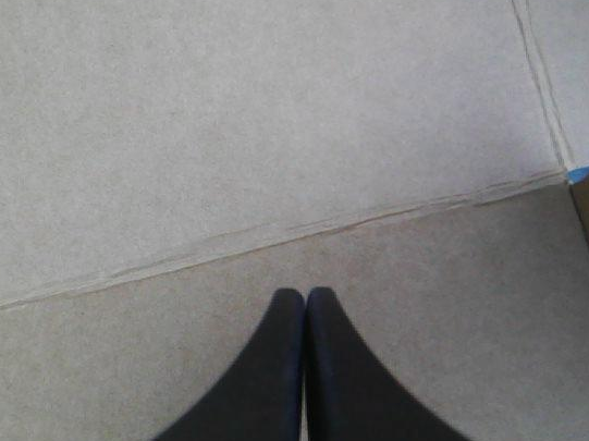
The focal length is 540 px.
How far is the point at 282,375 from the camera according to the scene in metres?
0.085

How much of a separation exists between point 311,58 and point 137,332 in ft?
0.360

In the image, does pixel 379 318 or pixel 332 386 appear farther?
pixel 379 318

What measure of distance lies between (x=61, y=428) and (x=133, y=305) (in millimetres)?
51

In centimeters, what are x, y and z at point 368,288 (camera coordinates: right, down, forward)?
(2.3, 2.1, 17.0)

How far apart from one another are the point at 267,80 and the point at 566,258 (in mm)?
105

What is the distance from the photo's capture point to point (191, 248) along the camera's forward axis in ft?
0.604

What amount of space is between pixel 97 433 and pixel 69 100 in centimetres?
11.7

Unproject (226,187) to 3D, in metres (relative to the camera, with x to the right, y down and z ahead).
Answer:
(-0.023, -0.011, 0.180)

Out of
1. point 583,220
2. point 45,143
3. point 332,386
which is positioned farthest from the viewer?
point 45,143

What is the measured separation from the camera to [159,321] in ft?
0.611

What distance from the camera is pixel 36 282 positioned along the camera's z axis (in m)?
0.198

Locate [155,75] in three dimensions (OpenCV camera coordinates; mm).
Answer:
(-48, -50, 183)

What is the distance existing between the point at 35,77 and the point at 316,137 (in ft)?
0.347

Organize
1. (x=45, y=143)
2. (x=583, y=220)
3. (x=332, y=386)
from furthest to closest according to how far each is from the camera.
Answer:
1. (x=45, y=143)
2. (x=583, y=220)
3. (x=332, y=386)

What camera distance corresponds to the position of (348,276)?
171 mm

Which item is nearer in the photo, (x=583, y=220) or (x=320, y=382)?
(x=320, y=382)

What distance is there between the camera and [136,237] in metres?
0.188

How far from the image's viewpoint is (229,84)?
177 mm

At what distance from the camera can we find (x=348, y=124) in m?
0.169

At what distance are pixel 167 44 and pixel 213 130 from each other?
0.034 m

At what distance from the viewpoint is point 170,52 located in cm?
18.1

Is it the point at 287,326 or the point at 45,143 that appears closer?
the point at 287,326
